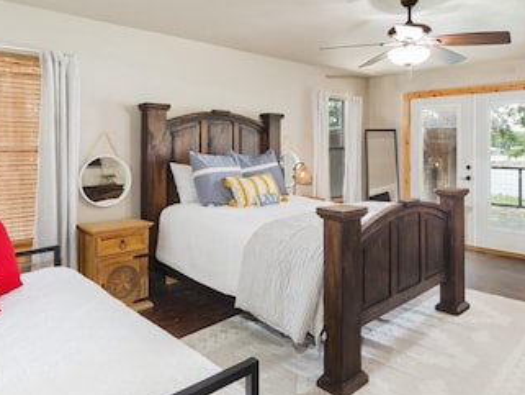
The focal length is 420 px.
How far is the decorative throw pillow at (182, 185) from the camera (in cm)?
398.4
